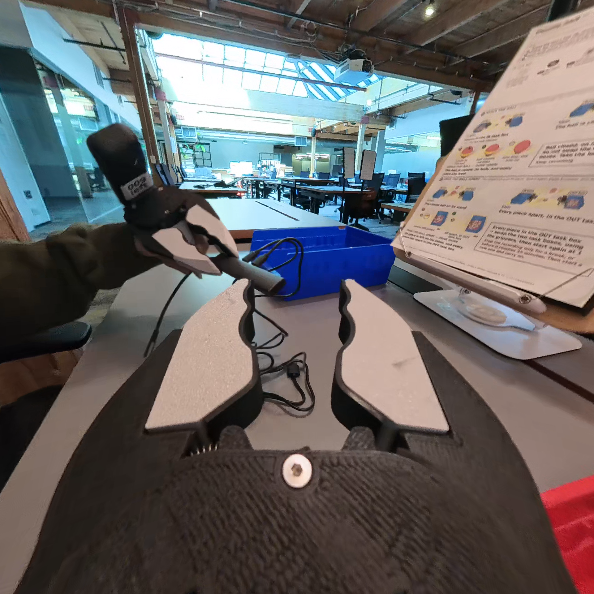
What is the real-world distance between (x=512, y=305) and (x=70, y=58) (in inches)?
278.91

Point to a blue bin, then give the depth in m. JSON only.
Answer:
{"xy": [324, 257], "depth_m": 0.482}

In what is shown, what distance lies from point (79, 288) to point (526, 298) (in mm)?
582

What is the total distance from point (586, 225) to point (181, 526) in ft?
1.483

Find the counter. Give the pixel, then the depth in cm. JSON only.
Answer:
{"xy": [514, 408], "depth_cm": 28.3}

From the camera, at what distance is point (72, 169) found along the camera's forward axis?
428.6 centimetres

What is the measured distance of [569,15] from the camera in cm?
39.7

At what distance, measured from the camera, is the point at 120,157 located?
9.86 inches

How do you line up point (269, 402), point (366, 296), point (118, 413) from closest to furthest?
point (118, 413), point (366, 296), point (269, 402)

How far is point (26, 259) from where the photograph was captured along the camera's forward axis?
313 millimetres

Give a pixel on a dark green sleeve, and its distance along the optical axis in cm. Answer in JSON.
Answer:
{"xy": [64, 266], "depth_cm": 32.7}

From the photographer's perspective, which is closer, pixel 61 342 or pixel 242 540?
pixel 242 540

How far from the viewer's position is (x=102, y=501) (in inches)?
1.93

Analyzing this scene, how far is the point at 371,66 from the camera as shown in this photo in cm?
442.7

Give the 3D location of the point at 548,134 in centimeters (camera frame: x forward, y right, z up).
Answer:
(35.1, 35.5, 22.9)

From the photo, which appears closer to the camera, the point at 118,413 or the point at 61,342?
the point at 118,413

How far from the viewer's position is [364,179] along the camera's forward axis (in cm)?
313.8

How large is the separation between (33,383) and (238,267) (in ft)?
3.196

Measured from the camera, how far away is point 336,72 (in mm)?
4742

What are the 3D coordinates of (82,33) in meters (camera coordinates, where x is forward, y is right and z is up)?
(4.497, -3.866, 4.748)
